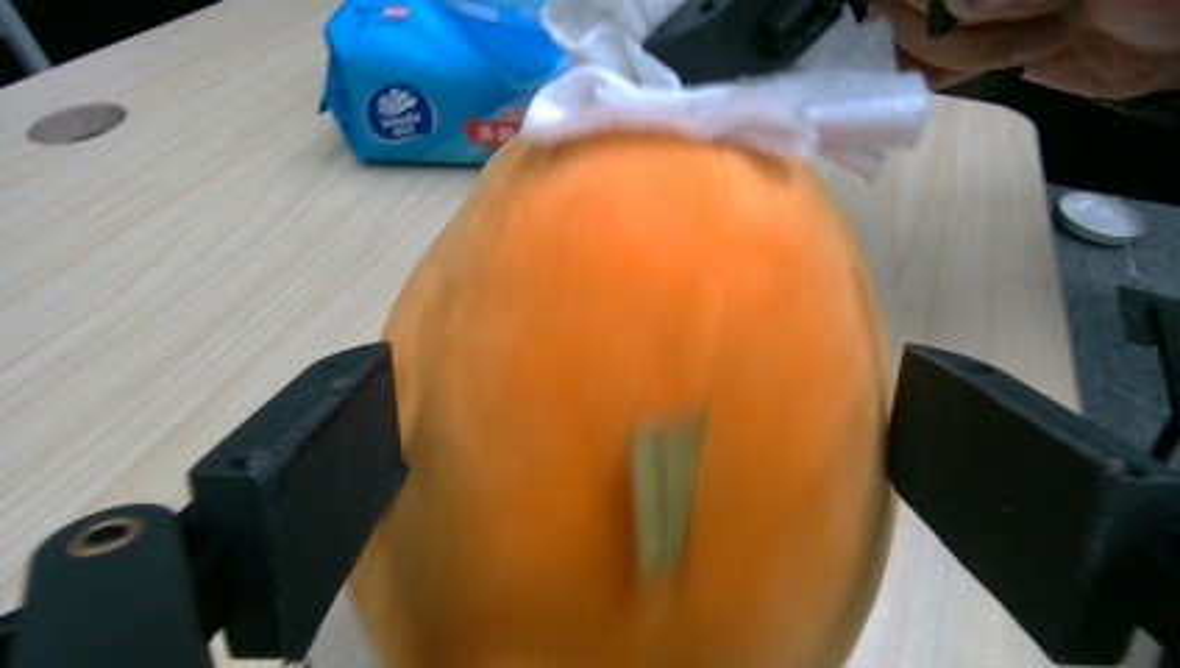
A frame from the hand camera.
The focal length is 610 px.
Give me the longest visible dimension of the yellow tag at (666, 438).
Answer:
roughly 21 mm
